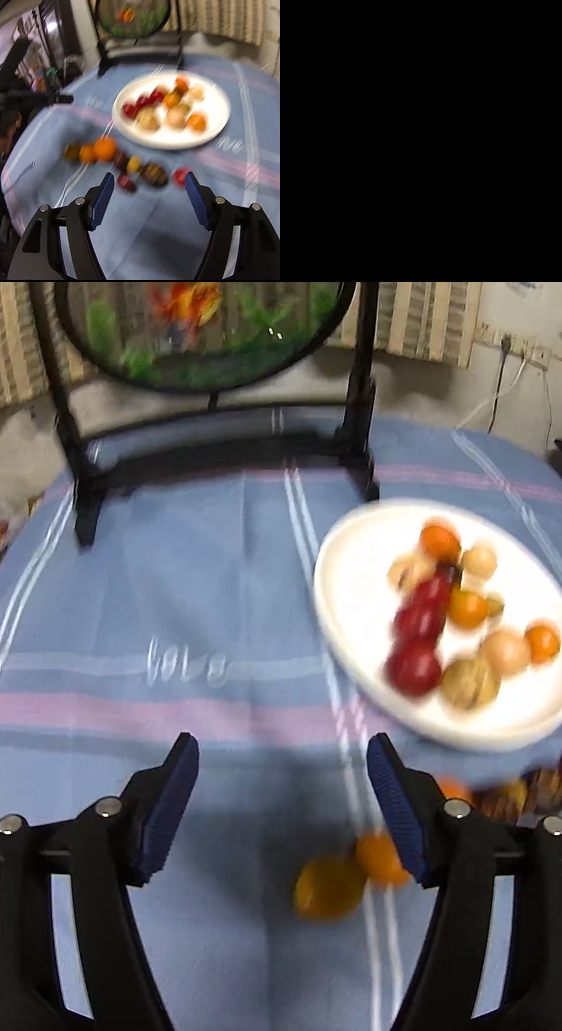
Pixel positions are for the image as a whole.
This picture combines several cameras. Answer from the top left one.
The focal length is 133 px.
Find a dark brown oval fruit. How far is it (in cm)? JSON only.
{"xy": [154, 174], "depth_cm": 19.0}
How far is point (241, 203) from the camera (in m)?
0.154
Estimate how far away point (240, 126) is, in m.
0.237
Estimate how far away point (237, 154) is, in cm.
20.4
